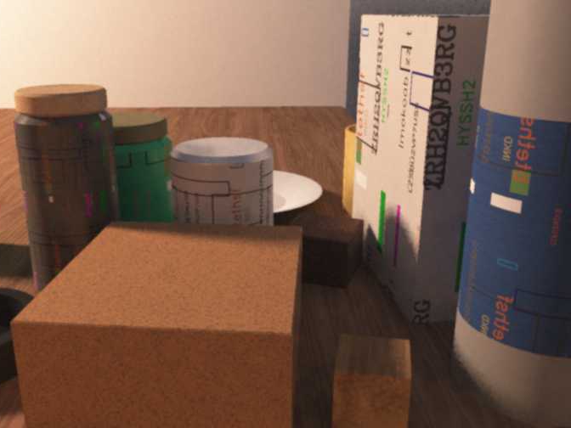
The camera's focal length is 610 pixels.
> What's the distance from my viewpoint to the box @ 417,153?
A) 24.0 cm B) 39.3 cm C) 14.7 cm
B
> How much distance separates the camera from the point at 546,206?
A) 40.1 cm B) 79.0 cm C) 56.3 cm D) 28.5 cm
D
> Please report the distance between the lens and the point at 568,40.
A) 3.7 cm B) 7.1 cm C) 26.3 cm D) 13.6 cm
C
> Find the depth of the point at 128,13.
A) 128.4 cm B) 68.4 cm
A
